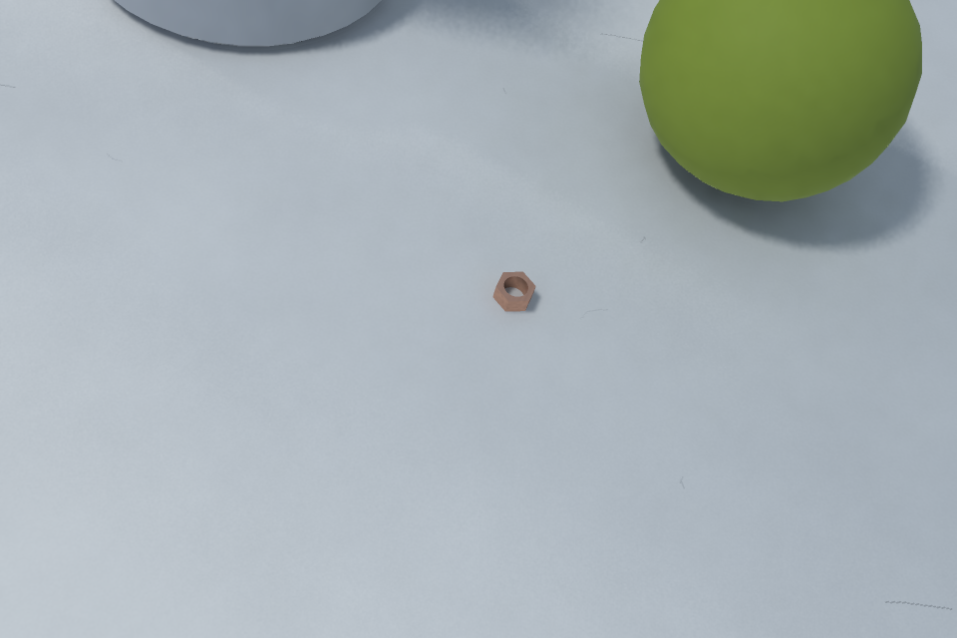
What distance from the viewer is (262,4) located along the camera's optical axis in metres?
0.286

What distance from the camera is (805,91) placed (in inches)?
9.79

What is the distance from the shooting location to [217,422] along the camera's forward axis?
0.762ft

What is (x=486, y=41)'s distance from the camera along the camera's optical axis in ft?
1.060

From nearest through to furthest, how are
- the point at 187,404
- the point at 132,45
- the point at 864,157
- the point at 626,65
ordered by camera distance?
the point at 187,404 < the point at 864,157 < the point at 132,45 < the point at 626,65

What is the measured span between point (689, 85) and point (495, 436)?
0.350ft

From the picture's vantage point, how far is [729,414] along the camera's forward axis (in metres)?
0.258

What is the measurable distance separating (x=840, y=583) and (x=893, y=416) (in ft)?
0.178

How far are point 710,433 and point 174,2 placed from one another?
0.637 ft

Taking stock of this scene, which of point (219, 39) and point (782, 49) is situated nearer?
point (782, 49)

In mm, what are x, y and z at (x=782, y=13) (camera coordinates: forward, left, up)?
(248, -76, 77)

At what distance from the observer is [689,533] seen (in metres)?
0.237

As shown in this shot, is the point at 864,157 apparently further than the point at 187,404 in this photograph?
Yes

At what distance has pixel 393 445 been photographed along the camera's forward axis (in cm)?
23.7

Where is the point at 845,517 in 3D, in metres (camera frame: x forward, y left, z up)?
(0.246, -0.092, -0.050)

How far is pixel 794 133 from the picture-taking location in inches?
10.02

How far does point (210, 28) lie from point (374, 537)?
162mm
